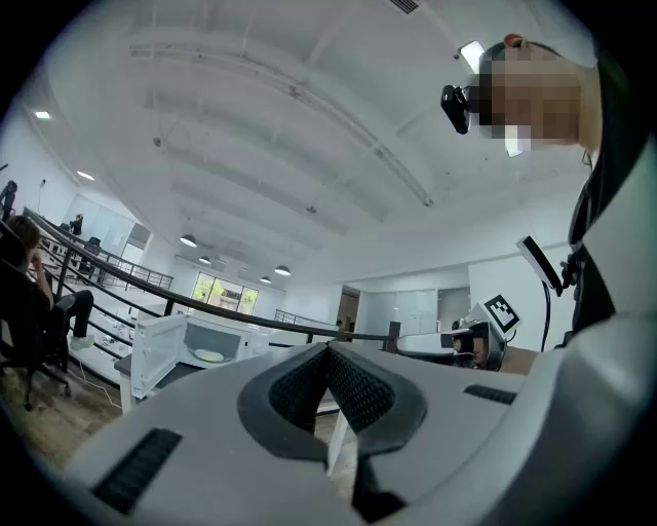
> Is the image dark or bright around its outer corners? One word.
Dark
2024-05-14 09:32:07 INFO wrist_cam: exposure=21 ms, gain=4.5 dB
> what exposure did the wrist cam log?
The wrist cam logged an exposure of 21 ms.
> Checking: how far is the spot at (194, 345) from the point at (358, 210)? (in meters)
3.88 metres.
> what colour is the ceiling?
The ceiling is white.
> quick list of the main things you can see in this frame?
I can see a gripper, a person with a blurred face wearing a head-mounted device, someone seated on a chair, railings, ceiling lamps, windows and a black-and-white square marker.
> how far away is the point at (243, 156) from the camera in this shot
(in meters)
2.68 metres.
